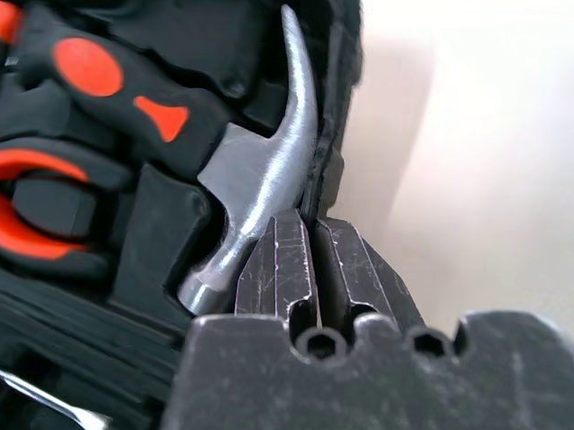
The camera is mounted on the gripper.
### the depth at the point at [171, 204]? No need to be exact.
It's roughly 12 cm from the lens.

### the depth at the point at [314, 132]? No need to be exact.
It's roughly 11 cm from the lens.

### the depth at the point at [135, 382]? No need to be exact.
It's roughly 11 cm from the lens.

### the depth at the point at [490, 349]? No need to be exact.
It's roughly 5 cm from the lens.

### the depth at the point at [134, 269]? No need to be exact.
It's roughly 13 cm from the lens.

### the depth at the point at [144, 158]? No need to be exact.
It's roughly 13 cm from the lens.

